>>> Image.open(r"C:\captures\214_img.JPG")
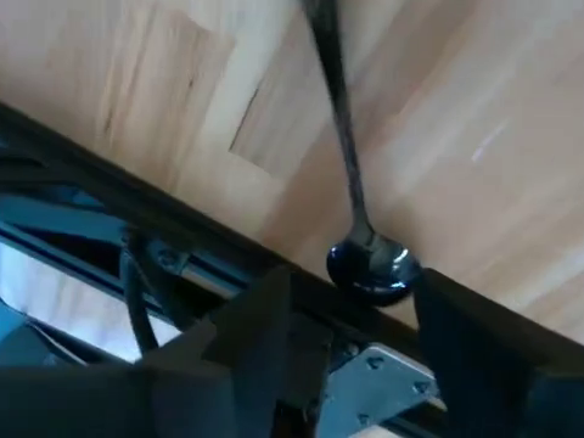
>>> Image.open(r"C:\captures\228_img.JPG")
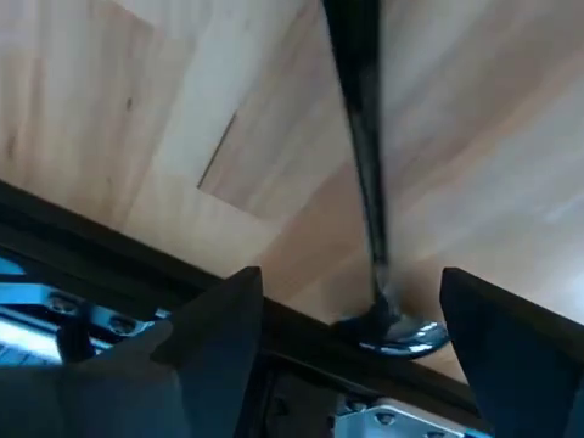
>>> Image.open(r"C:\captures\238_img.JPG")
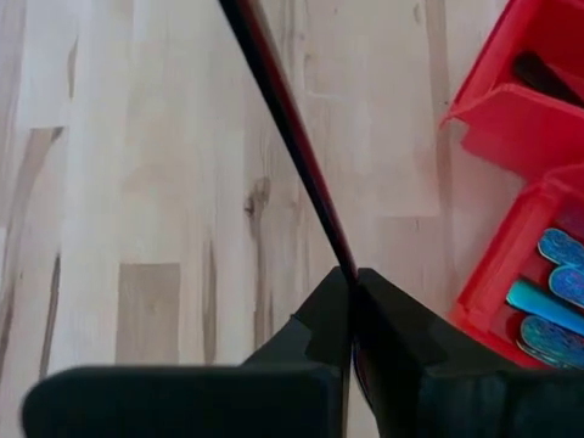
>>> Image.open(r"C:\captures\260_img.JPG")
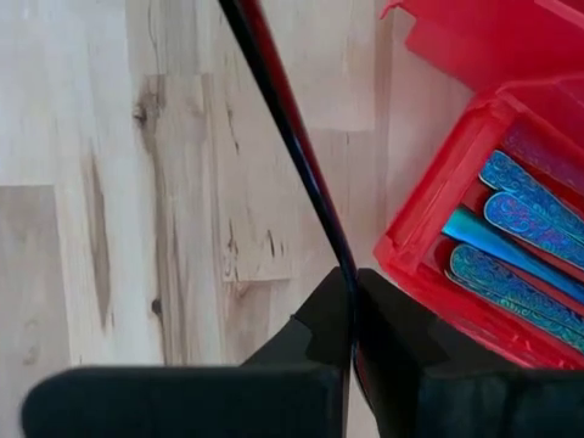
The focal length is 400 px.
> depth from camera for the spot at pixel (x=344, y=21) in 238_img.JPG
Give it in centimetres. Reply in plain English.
28.3 cm from the camera.
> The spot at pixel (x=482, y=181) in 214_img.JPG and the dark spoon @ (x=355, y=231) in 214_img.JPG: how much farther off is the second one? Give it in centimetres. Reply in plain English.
Depth difference is 2.8 cm.
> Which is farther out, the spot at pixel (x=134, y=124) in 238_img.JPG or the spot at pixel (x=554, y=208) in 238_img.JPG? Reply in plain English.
The spot at pixel (x=134, y=124) in 238_img.JPG is the farther one.
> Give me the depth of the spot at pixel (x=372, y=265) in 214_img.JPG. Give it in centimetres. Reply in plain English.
About 18.8 cm.
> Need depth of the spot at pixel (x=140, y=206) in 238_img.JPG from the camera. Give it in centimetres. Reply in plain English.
I'd say 28.6 cm.
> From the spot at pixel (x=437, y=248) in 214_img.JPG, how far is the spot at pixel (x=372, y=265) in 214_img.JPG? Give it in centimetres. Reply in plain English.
I get 3.2 cm.
